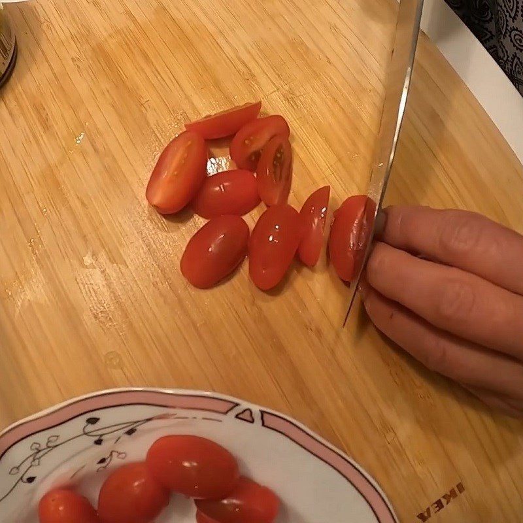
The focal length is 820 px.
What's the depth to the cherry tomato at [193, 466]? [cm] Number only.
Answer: 30.3
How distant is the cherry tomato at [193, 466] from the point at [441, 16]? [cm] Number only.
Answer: 21.0
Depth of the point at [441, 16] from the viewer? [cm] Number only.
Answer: 34.7
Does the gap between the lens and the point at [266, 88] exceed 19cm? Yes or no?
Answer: yes
